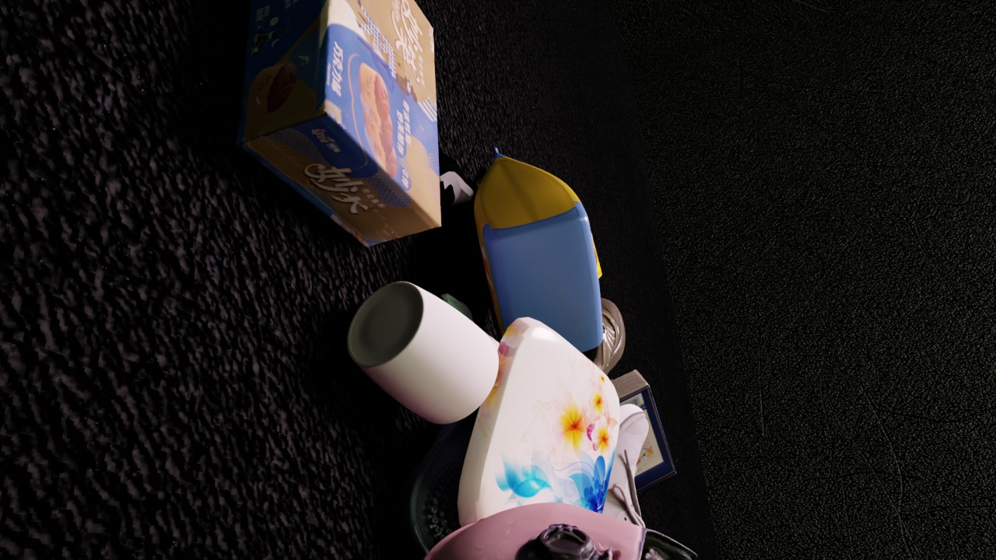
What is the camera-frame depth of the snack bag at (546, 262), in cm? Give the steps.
Opposite edges: (535, 166), (580, 350)
Physical span across the line of sight ≈ 19.9 cm
Span in pixels = √((580 − 535)² + (350 − 166)²) = 189 px
Focal length ≈ 710 px
Depth = focal length × physical span ÷ span in pixels = 710 × 19.9 ÷ 189 = 74.8 cm
